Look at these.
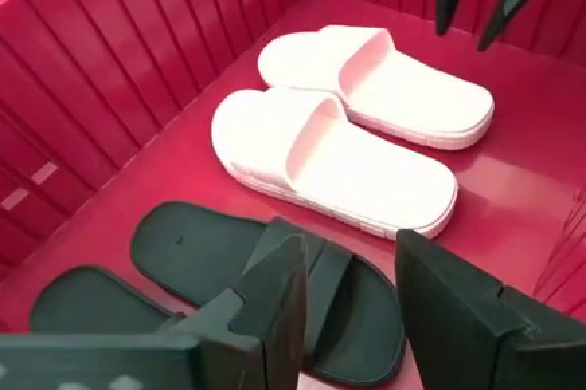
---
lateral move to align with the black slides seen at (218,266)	left: 87 millimetres
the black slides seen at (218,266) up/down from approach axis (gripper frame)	down: 128 millimetres
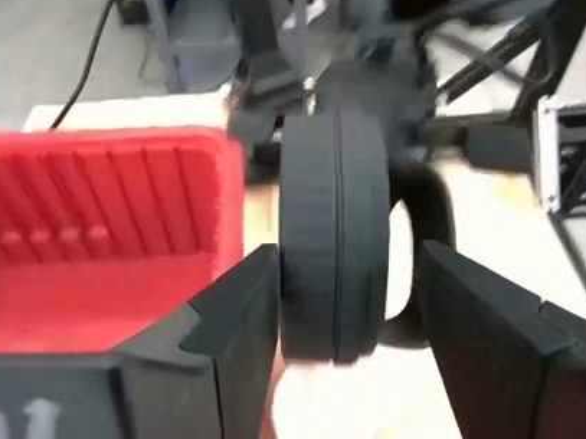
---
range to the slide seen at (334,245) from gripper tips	9 millimetres
